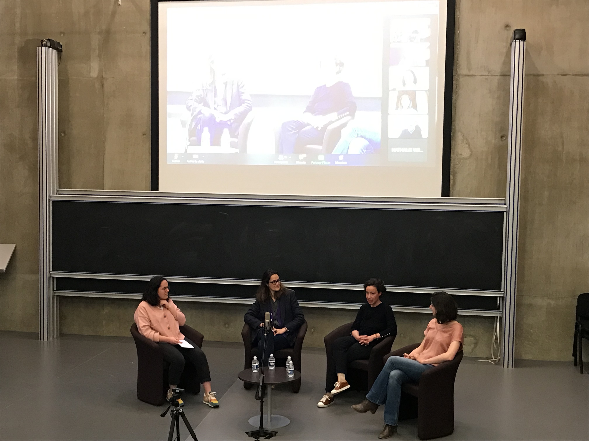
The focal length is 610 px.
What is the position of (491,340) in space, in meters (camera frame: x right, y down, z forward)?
(2.03, 1.24, 6.25)

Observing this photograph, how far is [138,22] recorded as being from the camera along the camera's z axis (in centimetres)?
673

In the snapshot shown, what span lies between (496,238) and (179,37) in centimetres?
400

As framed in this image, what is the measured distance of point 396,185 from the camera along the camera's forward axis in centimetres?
635

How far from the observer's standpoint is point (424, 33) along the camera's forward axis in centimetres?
621

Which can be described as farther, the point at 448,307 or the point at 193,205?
the point at 193,205

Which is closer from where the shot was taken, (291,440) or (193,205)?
(291,440)

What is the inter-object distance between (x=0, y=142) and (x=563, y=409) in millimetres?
6460

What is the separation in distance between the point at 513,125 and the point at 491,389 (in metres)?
2.46

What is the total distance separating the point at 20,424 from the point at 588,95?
19.1 ft

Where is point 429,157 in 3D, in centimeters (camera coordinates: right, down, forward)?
(140, -65, 627)

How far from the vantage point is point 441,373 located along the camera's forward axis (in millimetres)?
4160

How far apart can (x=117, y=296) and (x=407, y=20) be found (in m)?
4.31

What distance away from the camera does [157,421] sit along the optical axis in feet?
14.6

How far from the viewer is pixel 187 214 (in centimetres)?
653

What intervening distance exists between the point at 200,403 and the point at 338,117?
3242 millimetres

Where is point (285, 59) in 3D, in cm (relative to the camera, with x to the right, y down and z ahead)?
(-10, -173, 650)

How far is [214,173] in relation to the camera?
6.71m

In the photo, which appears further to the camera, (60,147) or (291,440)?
(60,147)

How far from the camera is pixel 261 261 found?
6410mm

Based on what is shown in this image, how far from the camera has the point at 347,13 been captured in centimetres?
636
